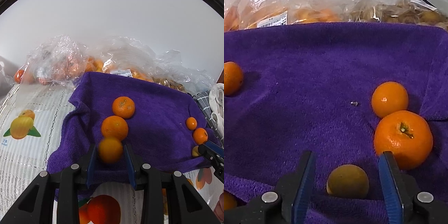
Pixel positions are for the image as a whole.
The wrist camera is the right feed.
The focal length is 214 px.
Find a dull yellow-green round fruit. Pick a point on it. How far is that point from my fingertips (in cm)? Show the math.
Where the fingertips would meet: at (348, 161), depth: about 12.9 cm
Dull yellow-green round fruit: at (348, 182), depth: about 12.5 cm
Forward = object depth - fingertip depth = 12.5 - 12.9 = -0.4 cm
Right of the fingertips: about 0.0 cm
Down from the fingertips: about 1.3 cm
Distance = sqrt(forward^2 + right^2 + down^2) = sqrt((-0.4)^2 + 0.0^2 + 1.3^2) = 1.4 cm
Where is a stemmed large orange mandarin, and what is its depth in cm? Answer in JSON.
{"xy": [403, 139], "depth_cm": 13.1}
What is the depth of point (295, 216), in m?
0.07
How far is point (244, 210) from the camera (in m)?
0.07
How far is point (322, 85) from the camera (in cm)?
22.0
